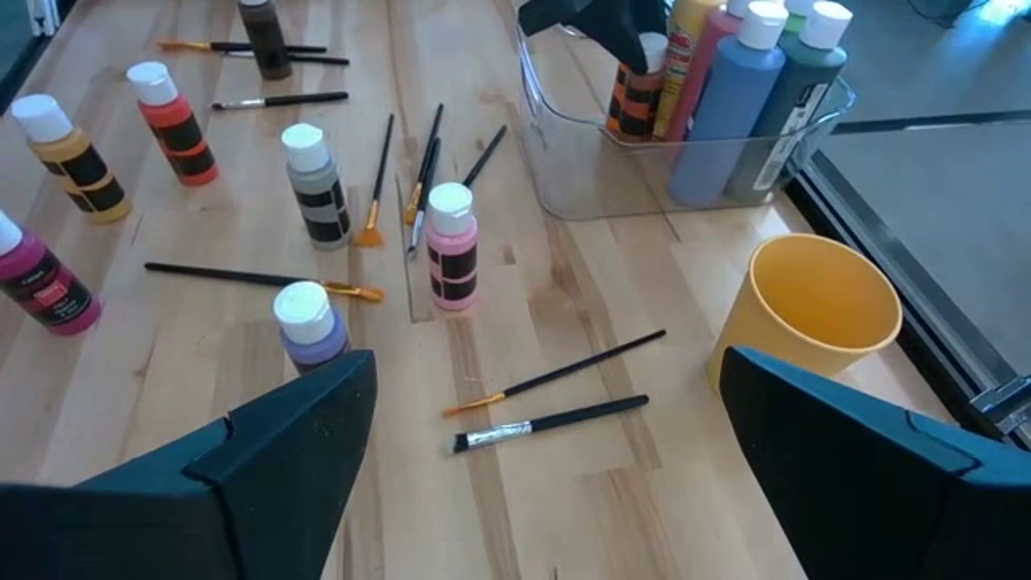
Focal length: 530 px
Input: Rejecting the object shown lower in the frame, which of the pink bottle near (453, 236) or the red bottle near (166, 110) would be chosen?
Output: the red bottle
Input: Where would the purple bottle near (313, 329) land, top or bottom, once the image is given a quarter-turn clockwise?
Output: top
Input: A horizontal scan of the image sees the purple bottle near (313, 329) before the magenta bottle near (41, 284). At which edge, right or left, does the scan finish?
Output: left
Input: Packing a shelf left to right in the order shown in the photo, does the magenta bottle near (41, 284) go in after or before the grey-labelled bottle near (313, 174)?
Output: before
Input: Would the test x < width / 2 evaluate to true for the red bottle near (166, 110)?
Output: yes
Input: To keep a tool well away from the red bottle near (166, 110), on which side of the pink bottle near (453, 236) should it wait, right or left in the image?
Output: right
